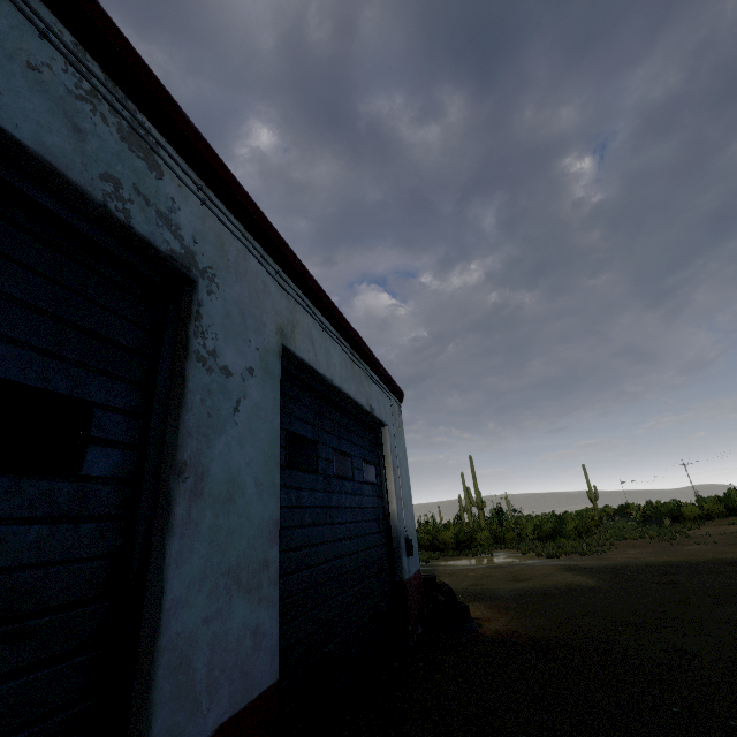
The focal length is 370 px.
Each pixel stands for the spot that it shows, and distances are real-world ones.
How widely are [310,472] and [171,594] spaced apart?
1.98 metres

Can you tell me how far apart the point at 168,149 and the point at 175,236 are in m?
0.59

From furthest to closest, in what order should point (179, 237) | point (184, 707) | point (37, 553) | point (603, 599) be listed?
1. point (603, 599)
2. point (179, 237)
3. point (184, 707)
4. point (37, 553)

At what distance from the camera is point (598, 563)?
44.4 feet

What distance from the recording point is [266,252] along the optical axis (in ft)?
10.8

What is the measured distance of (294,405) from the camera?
3.61 m

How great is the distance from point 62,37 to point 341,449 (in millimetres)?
3996

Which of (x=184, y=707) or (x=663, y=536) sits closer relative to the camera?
(x=184, y=707)

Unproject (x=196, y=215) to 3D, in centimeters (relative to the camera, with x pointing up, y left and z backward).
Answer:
(101, 114, -244)

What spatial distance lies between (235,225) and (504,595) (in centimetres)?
1037

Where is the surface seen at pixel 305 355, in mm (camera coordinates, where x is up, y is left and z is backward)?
(133, 629, -3693)

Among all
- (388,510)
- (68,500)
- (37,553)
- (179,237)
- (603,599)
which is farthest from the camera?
(603,599)

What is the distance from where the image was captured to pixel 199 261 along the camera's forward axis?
2383 millimetres

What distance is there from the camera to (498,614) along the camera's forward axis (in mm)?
7172

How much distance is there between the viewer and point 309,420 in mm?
3869

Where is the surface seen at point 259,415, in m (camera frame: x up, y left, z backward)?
(-0.34, 0.80, -2.70)

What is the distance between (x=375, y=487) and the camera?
5664 mm

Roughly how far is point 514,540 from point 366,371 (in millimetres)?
26079

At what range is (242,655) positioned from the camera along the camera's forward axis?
2.07 m

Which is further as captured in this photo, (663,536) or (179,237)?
(663,536)

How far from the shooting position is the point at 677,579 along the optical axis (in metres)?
9.38

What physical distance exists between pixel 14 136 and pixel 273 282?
1.96 metres

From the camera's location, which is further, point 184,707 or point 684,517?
point 684,517
